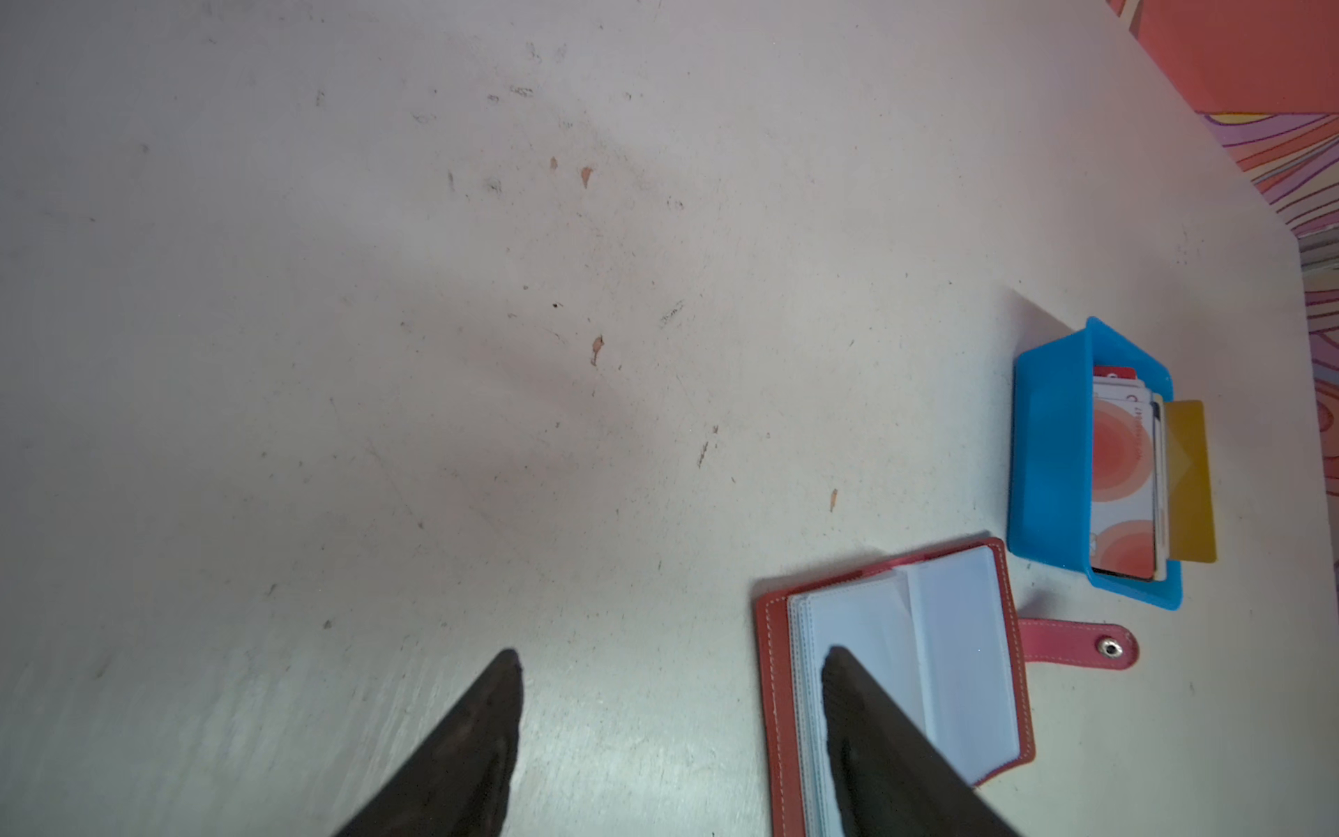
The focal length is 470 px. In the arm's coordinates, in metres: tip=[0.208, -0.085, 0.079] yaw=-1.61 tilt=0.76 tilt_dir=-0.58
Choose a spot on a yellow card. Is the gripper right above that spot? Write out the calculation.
Yellow card: pixel (1193, 479)
Spot straight below the gripper: (575, 608)
Gap right in the image ≈ 0.326 m
Gap up in the image ≈ 0.040 m
Image right, in the arm's axes = (cos(yaw), sin(yaw)) = (cos(-1.61), sin(-1.61)) = (-0.039, -0.999)
Image up, in the arm's axes = (-sin(yaw), cos(yaw)) = (0.999, -0.039)
Move = gap right × image right + gap up × image up = 0.326 × (-0.039, -0.999) + 0.040 × (0.999, -0.039) = (0.027, -0.327) m
Goal = tip + move = (0.208, -0.085) + (0.027, -0.327) = (0.235, -0.412) m
Length of the move = √(0.027² + (-0.327)²) = 0.328 m
Lined up (within 0.02 m)? 0.328 ≥ 0.02, so no
